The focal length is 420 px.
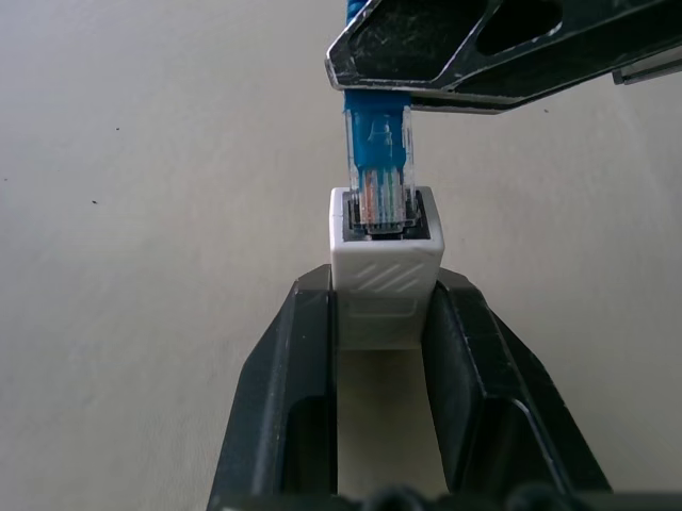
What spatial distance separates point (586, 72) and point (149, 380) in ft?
0.331

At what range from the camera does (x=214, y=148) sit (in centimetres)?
13.3

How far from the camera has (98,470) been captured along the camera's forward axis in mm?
83

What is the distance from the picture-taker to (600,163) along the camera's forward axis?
0.144m

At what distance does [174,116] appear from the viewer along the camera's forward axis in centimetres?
14.0

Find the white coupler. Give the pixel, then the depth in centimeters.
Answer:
(383, 279), 7.8 centimeters

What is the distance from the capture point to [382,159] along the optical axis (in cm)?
7.2

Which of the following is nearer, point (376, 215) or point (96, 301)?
point (376, 215)

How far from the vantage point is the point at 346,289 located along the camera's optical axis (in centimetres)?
8.0

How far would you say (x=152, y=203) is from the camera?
12.0 centimetres

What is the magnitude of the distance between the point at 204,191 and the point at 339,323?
2.51 inches

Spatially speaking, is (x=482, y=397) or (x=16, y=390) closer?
(x=482, y=397)

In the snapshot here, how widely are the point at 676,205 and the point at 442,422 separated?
0.121 metres

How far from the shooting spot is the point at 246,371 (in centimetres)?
6.6

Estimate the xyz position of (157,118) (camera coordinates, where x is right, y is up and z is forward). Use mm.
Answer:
(-61, 46, 139)

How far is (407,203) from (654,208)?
10.7 cm

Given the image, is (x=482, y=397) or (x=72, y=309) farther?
(x=72, y=309)

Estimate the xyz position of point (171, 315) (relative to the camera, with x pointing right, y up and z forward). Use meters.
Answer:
(-0.041, -0.014, 0.102)
